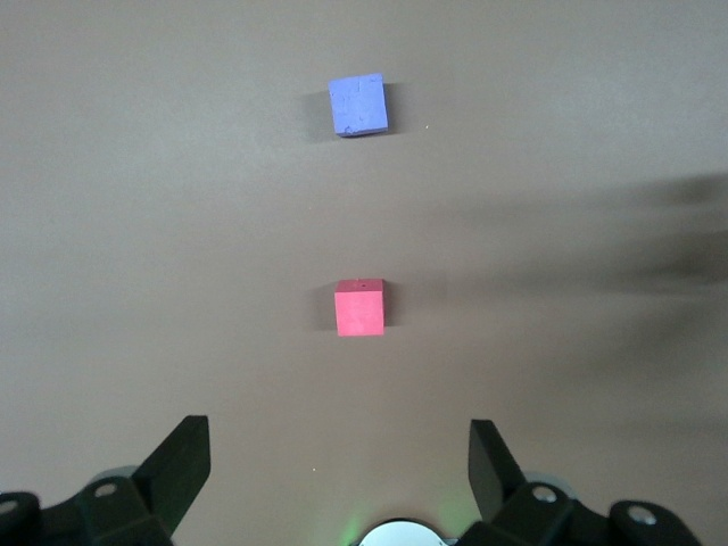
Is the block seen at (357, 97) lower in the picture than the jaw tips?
no

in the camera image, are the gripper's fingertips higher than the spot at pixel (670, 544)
yes

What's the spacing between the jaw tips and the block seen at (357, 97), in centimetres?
about 42.8 centimetres

